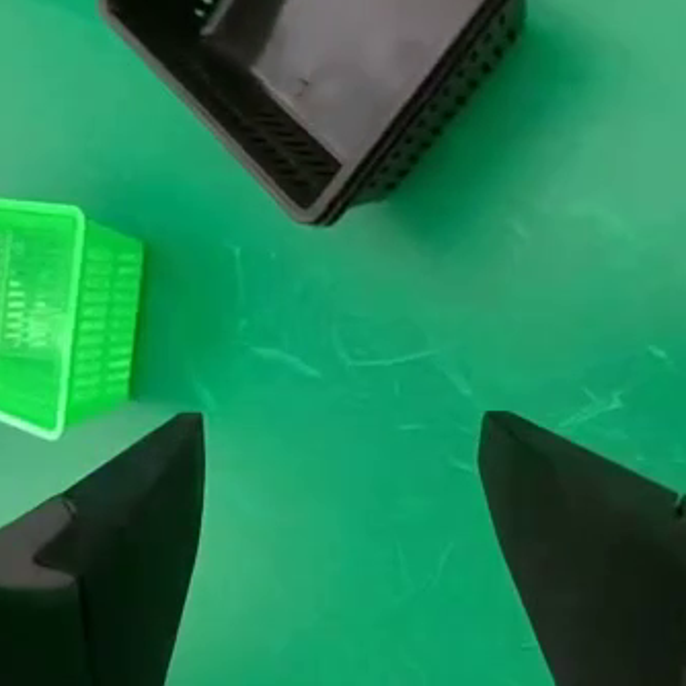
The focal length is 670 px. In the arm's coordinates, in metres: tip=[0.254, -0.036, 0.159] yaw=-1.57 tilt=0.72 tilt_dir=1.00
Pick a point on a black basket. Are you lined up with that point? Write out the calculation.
Black basket: at (325, 64)
Spot straight below the gripper: (575, 379)
Error right in the picture ≈ -0.100 m
Error up in the picture ≈ 0.134 m
Picture right, in the arm's axes = (cos(yaw), sin(yaw)) = (cos(-1.57), sin(-1.57)) = (0.001, -1.000)
Picture up, in the arm's axes = (-sin(yaw), cos(yaw)) = (1.000, 0.001)
Move = error right × picture right + error up × picture up = -0.100 × (0.001, -1.000) + 0.134 × (1.000, 0.001) = (0.134, 0.100) m
Goal = tip + move = (0.254, -0.036) + (0.134, 0.100) = (0.388, 0.064) m
Length of the move = √(0.134² + 0.100²) = 0.167 m
Lined up (within 0.02 m)? 0.167 ≥ 0.02, so no
